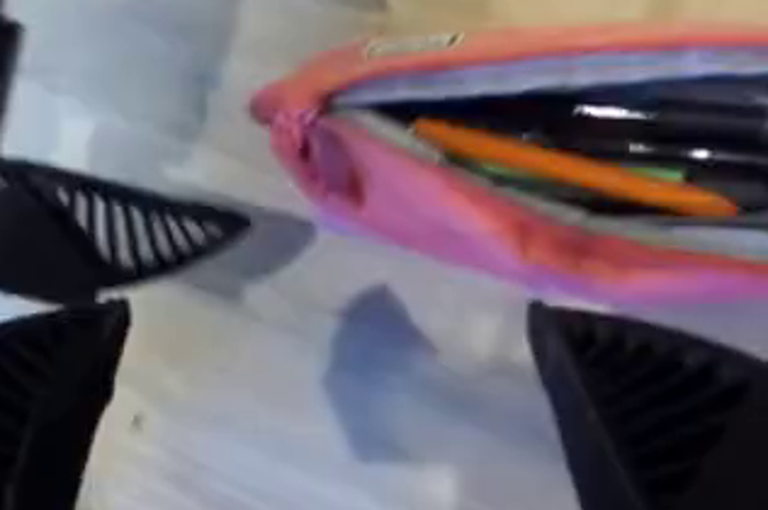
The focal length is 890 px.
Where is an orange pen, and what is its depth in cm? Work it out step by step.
Position in the image: (577, 166)
Opposite edges: (411, 127), (738, 213)
Apparent size = sqrt((738 - 411)^2 + (213 - 127)^2) = 338 px
Physical size ≈ 11.1 cm
Depth = focal length * physical size / apparent size = 890 * 11.1 / 338 = 29.2 cm
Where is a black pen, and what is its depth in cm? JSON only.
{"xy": [698, 125], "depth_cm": 29.9}
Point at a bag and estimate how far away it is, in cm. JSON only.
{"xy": [625, 183], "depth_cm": 30.1}
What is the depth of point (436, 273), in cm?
36.8
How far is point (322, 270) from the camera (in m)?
0.38
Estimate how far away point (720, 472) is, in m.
0.13
